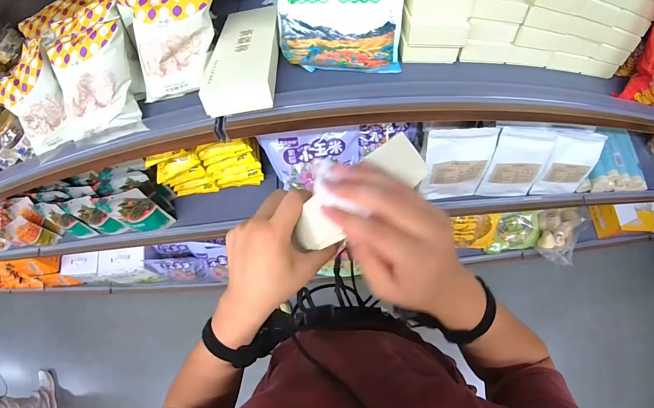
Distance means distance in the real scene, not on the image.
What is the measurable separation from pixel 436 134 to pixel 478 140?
0.108 m

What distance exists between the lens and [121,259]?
1.223 metres

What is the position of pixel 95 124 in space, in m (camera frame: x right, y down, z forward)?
(-0.377, -0.141, 0.468)

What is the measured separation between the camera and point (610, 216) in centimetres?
141.0

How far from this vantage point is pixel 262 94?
17.34 inches

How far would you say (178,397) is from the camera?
33.4 cm

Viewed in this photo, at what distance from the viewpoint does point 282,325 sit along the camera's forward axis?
386 millimetres

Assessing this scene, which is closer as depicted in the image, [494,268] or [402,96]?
[402,96]

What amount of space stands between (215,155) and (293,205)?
58.1 cm

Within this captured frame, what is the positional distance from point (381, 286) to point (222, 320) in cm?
17.6

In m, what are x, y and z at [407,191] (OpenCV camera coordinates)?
(0.060, -0.010, 0.252)

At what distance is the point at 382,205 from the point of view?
241mm

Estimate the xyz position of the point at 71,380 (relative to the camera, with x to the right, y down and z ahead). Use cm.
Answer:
(-179.4, 117.3, 168.4)

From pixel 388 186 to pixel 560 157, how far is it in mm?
797

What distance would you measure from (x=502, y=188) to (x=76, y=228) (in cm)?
131.7

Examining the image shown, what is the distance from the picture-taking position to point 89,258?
120.1 cm

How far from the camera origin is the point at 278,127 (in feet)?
1.727

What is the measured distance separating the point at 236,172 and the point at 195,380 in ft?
2.108

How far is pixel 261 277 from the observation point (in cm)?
32.2
